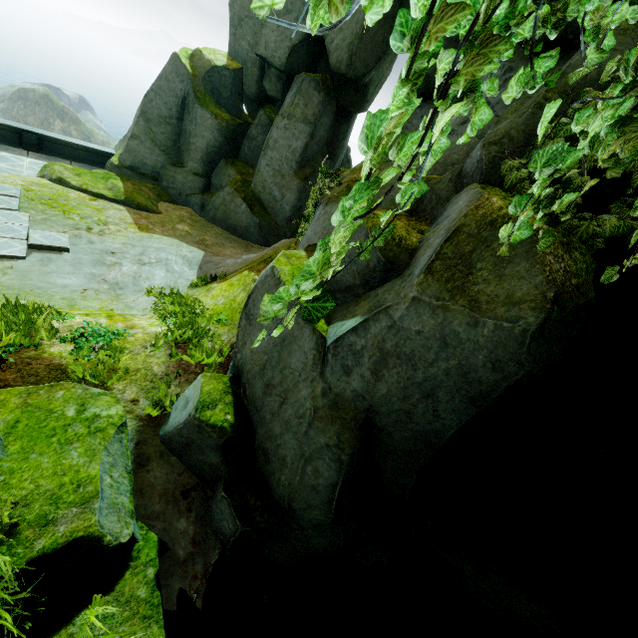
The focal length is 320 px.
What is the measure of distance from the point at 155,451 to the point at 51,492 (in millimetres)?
1236

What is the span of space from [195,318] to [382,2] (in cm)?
589

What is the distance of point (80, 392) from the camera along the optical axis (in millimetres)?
4027

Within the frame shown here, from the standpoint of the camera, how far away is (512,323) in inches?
102

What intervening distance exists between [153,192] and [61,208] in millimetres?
4345

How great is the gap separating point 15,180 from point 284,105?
388 inches

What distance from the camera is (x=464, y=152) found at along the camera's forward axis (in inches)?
218

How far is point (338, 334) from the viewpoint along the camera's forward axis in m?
3.56

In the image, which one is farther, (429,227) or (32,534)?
(429,227)

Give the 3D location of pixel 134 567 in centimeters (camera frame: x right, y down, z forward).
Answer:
(-202, 272, 349)

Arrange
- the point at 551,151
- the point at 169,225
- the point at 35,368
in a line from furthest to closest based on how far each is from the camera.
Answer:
the point at 169,225 → the point at 35,368 → the point at 551,151

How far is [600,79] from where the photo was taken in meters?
3.50

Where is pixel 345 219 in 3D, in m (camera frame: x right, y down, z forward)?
(0.11, -0.42, 1.36)

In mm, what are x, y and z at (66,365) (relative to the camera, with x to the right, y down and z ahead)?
(-3679, 675, 4645)

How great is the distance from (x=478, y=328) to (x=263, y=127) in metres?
15.2

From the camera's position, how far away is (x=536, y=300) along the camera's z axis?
8.42ft

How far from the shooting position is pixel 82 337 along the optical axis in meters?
5.16

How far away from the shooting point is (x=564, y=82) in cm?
399

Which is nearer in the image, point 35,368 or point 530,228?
point 530,228

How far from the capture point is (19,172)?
12078 mm

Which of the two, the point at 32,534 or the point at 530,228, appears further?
the point at 32,534

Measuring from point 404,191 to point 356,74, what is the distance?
13.0 metres

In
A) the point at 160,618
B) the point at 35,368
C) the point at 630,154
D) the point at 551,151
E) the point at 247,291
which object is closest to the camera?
the point at 551,151
